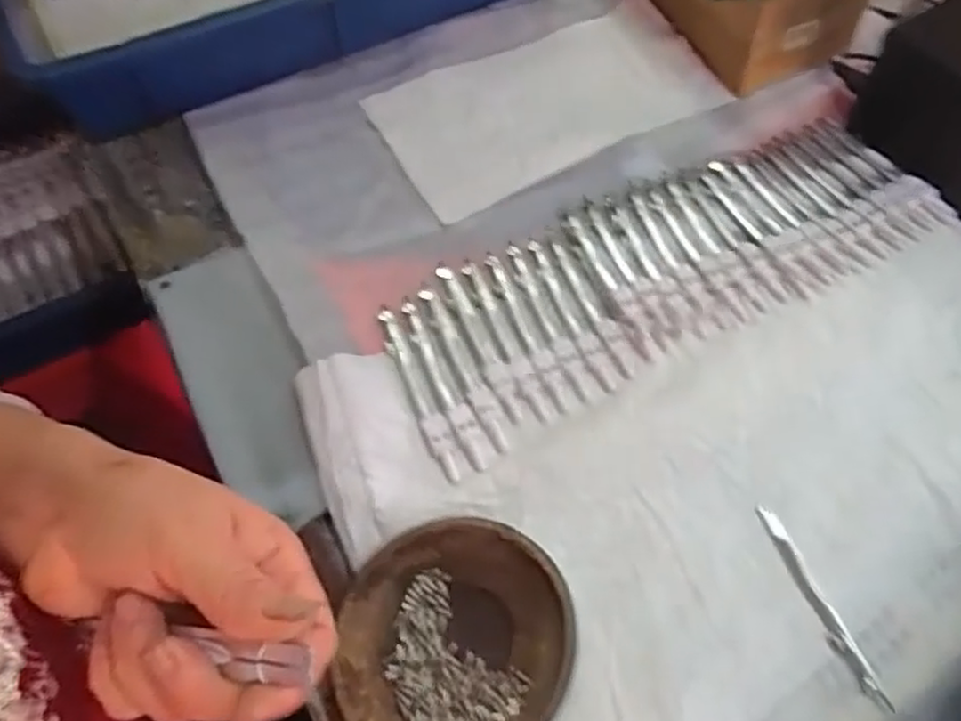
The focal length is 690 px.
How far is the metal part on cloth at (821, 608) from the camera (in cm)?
36.3
